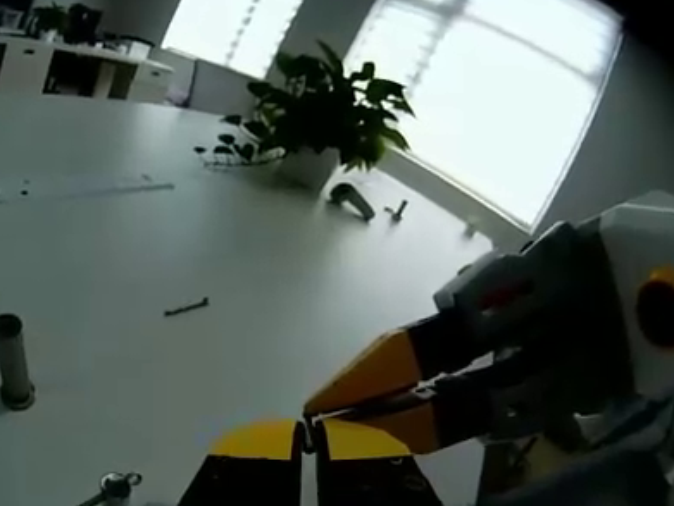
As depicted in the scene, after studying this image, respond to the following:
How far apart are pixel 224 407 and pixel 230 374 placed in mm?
36

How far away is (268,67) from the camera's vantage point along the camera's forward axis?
9.406 feet

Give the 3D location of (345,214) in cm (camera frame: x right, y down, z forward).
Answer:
(2.1, -9.2, 86.7)

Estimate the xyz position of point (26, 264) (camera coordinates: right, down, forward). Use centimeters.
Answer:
(-28.0, 0.8, 24.5)

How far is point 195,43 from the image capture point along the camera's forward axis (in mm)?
3164

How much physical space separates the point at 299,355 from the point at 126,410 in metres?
0.179

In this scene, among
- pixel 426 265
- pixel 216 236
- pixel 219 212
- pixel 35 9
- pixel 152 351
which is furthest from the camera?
pixel 35 9

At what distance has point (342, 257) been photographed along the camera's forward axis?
2.043 feet

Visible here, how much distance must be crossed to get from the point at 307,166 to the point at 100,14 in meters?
3.287

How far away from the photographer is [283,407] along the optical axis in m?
0.277

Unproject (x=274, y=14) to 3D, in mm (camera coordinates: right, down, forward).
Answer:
(-505, -2157, 2760)

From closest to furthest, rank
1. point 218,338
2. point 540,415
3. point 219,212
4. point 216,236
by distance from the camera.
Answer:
point 540,415, point 218,338, point 216,236, point 219,212

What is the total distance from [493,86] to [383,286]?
7.144ft

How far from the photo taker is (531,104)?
2.047 m

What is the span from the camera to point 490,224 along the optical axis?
7.496 ft

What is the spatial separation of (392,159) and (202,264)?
7.481ft

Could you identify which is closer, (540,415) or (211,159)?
(540,415)

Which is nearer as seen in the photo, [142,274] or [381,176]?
[142,274]

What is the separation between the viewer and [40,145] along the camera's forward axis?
1.432 feet

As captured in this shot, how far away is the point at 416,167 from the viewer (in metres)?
2.445

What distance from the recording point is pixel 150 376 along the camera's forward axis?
0.235 m

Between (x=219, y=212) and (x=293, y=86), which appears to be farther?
(x=293, y=86)

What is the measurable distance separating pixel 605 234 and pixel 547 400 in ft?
0.221
